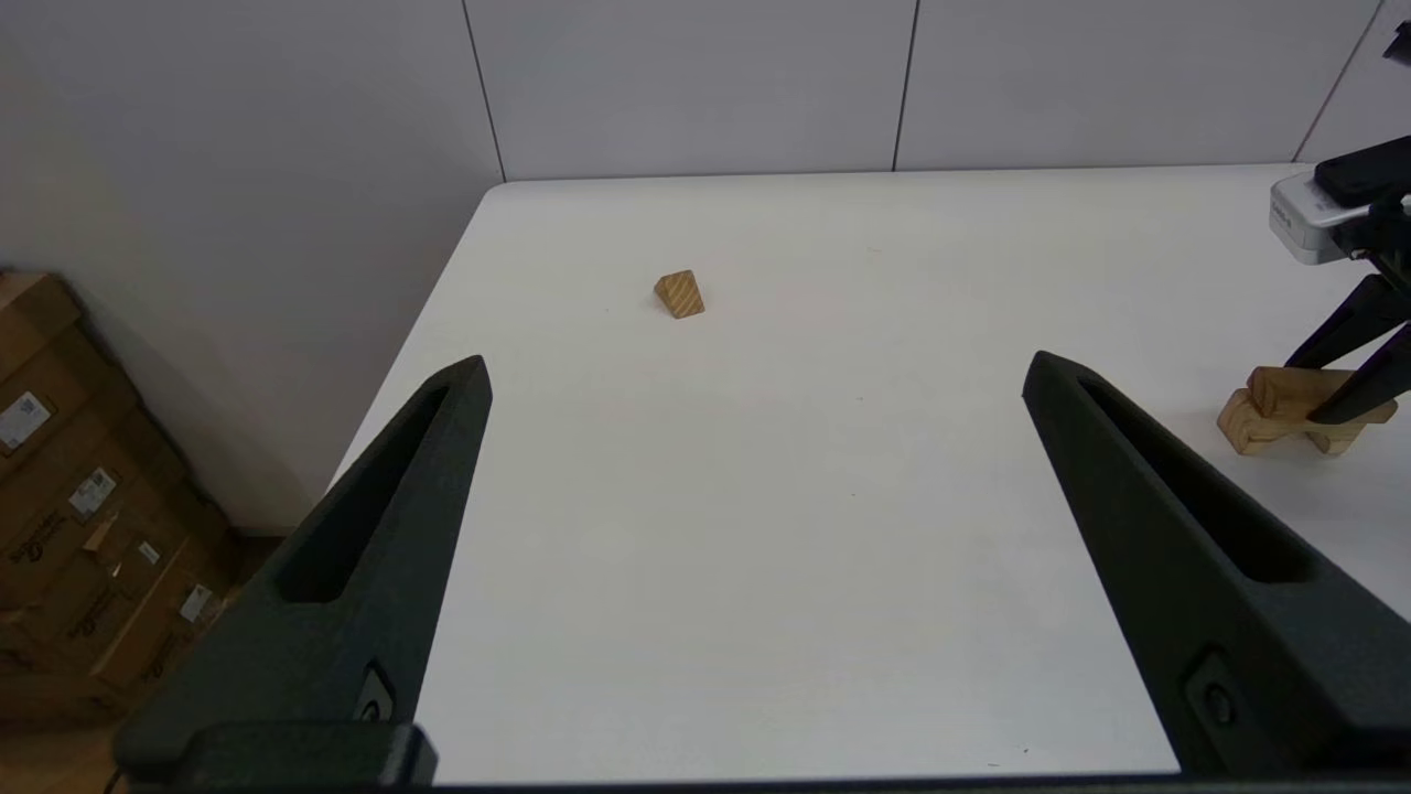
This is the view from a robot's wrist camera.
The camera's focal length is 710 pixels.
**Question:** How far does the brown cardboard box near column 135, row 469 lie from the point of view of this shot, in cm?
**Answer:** Roughly 101.8 cm.

